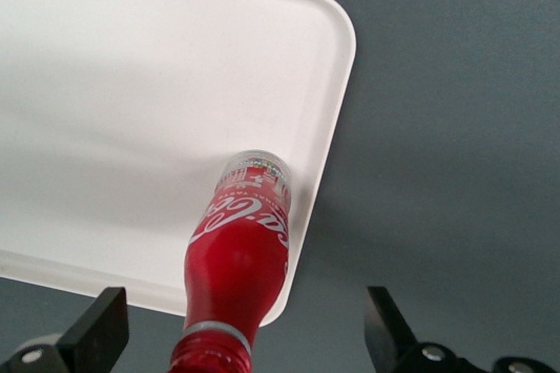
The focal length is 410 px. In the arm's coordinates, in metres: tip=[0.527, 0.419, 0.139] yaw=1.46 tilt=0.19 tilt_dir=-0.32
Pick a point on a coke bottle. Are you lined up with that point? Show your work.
Coke bottle: pixel (241, 250)
Where the gripper would land: (246, 269)
Error right in the image ≈ -0.003 m
Error up in the image ≈ 0.003 m
Image right, in the arm's axes = (cos(yaw), sin(yaw)) = (cos(1.46), sin(1.46)) = (0.111, 0.994)
Image up, in the arm's axes = (-sin(yaw), cos(yaw)) = (-0.994, 0.111)
Move = error right × image right + error up × image up = -0.003 × (0.111, 0.994) + 0.003 × (-0.994, 0.111) = (-0.003, -0.003) m
New position = tip + move = (0.527, 0.419) + (-0.003, -0.003) = (0.524, 0.416) m
Length of the move = √((-0.003)² + (-0.003)²) = 0.004 m
Lined up (within 0.02 m)? 0.004 < 0.02, so yes
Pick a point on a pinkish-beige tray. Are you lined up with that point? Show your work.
Pinkish-beige tray: pixel (84, 61)
Where the gripper would land: (246, 269)
Error right in the image ≈ -0.125 m
Error up in the image ≈ 0.077 m
Image right, in the arm's axes = (cos(yaw), sin(yaw)) = (cos(1.46), sin(1.46)) = (0.111, 0.994)
Image up, in the arm's axes = (-sin(yaw), cos(yaw)) = (-0.994, 0.111)
Move = error right × image right + error up × image up = -0.125 × (0.111, 0.994) + 0.077 × (-0.994, 0.111) = (-0.090, -0.116) m
New position = tip + move = (0.527, 0.419) + (-0.090, -0.116) = (0.437, 0.303) m
Length of the move = √((-0.090)² + (-0.116)²) = 0.147 m
Lined up (within 0.02 m)? 0.147 ≥ 0.02, so no
